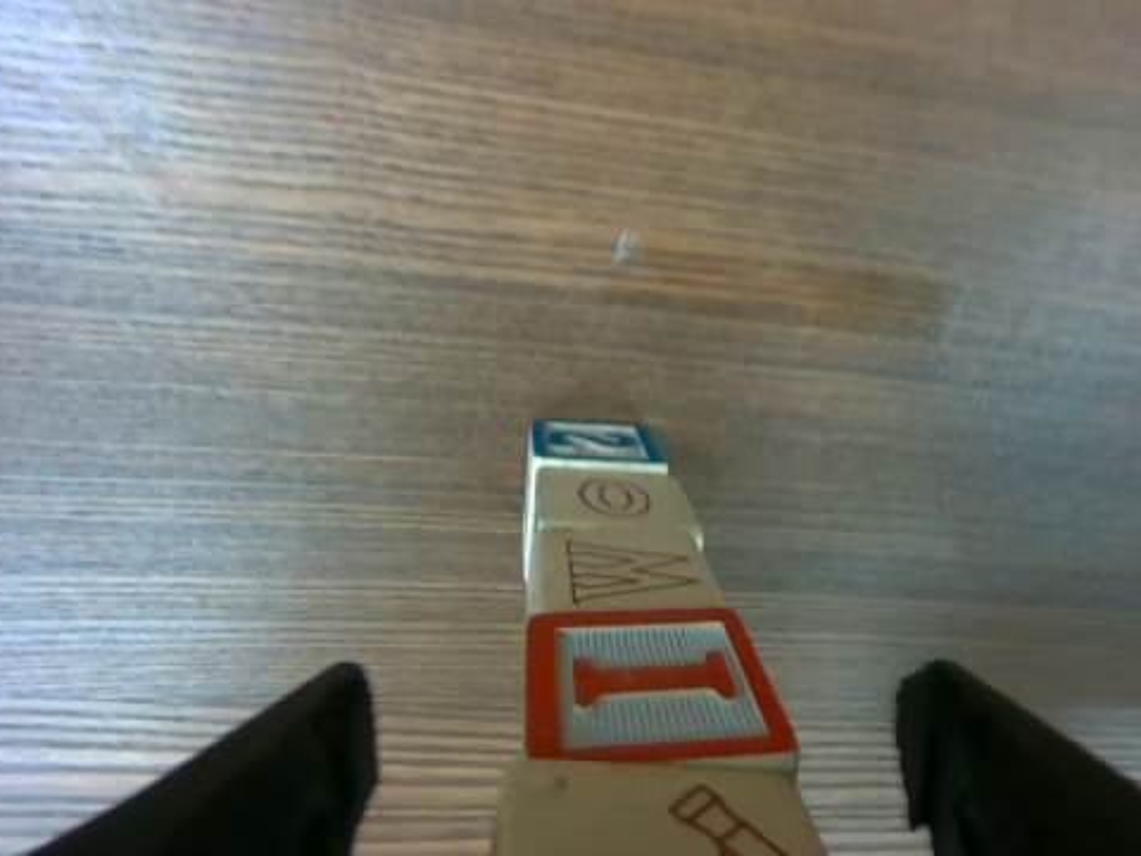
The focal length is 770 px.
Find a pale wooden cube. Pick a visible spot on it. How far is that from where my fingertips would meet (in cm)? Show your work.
Where the fingertips would meet: pixel (643, 703), depth ≈ 9.5 cm
Pale wooden cube: pixel (583, 807), depth ≈ 7.4 cm
Forward = object depth - fingertip depth = 7.4 - 9.5 = -2.1 cm
Right of the fingertips ≈ -0.5 cm
Down from the fingertips ≈ 0.2 cm
Total distance = √(forward² + right² + down²) = √((-2.1)² + (-0.5)² + 0.2²) = 2.2 cm
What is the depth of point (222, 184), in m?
0.164
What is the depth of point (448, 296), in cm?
17.8
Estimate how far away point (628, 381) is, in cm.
19.1
